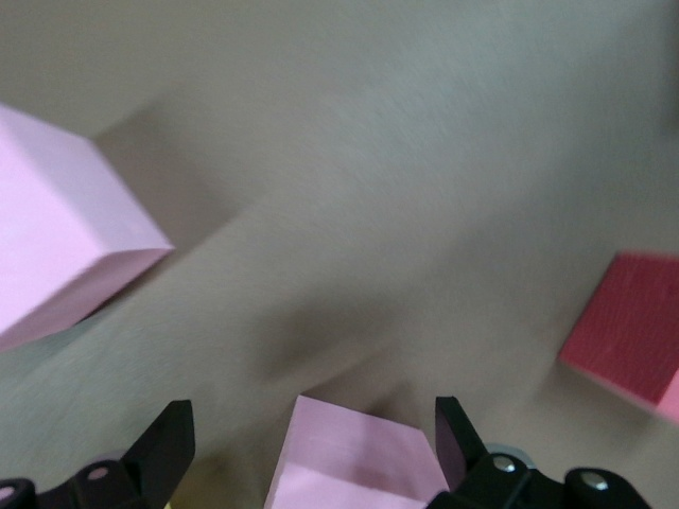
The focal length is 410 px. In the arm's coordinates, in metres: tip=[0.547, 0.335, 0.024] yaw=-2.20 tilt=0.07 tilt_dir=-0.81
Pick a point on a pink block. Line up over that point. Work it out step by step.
Pink block: at (355, 457)
Where the gripper would land: (317, 380)
Error right in the picture: about 0.015 m
Error up in the picture: about -0.015 m
Picture right, in the arm's axes = (cos(yaw), sin(yaw)) = (cos(-2.20), sin(-2.20)) = (-0.589, -0.808)
Picture up, in the arm's axes = (-sin(yaw), cos(yaw)) = (0.808, -0.589)
Move = error right * picture right + error up * picture up = 0.015 * (-0.589, -0.808) + (-0.015) * (0.808, -0.589) = (-0.021, -0.003) m
Target = tip + move = (0.547, 0.335) + (-0.021, -0.003) = (0.526, 0.332) m
Length of the move = sqrt((-0.021)^2 + (-0.003)^2) = 0.021 m
Lined up before moving (within 0.02 m)? 0.021 >= 0.02, so no
